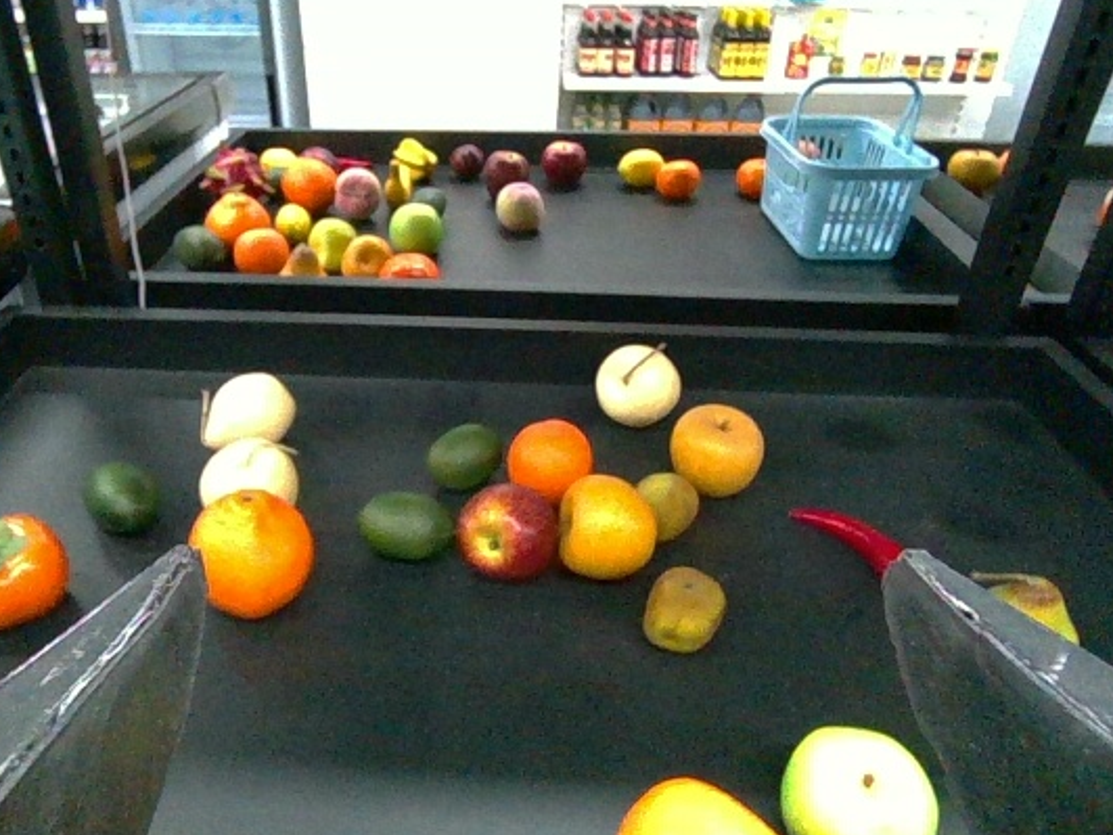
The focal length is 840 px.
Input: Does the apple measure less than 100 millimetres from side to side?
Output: Yep.
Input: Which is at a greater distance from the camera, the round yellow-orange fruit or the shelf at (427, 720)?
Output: The round yellow-orange fruit.
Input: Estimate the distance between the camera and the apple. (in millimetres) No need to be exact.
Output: 675 millimetres.
